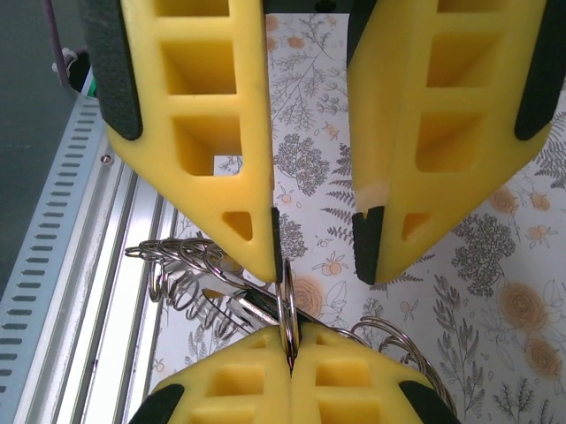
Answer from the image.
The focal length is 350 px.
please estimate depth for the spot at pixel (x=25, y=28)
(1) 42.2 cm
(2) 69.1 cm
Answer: 1
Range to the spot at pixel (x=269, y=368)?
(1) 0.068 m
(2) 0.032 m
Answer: 1
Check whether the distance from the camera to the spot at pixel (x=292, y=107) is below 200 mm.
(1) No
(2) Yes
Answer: 1
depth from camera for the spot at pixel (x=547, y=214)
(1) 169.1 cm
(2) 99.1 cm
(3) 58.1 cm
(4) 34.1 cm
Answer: 4
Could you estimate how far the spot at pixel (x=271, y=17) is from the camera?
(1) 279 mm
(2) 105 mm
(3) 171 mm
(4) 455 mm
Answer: 4
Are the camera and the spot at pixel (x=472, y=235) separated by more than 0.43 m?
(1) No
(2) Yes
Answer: 1
